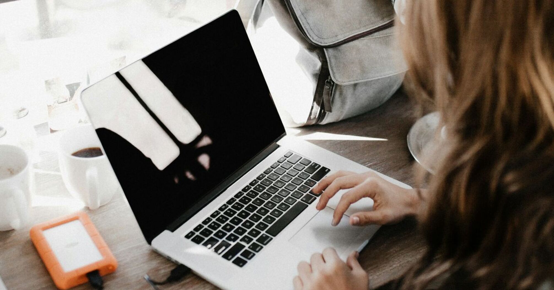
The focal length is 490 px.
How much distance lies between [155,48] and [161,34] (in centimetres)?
3

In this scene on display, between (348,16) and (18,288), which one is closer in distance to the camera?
(18,288)

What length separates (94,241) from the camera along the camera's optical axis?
28.6 inches

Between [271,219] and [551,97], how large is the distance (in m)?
0.43

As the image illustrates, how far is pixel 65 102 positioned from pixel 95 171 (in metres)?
0.29

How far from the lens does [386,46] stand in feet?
3.27

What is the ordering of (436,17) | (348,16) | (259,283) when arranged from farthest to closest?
1. (348,16)
2. (259,283)
3. (436,17)

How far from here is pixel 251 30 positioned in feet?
3.46

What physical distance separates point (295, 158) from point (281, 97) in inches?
7.5

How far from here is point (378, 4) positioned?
987mm

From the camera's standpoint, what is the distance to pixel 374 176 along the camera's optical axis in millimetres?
819

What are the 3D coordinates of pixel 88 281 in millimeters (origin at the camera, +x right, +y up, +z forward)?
(-266, -193, 688)

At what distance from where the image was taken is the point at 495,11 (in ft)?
1.53

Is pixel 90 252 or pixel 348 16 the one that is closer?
pixel 90 252

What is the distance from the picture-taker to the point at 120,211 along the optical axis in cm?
82

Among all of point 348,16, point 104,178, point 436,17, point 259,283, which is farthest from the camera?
point 348,16

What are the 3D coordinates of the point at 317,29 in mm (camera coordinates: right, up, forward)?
(77, 217, 915)

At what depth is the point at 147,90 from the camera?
76 centimetres

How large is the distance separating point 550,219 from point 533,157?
0.21 feet

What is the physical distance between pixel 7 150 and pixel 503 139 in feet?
2.36

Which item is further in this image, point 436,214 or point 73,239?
point 73,239

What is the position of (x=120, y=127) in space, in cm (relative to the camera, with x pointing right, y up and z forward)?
(-23, 3, 71)

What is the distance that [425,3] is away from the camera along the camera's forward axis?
532 mm
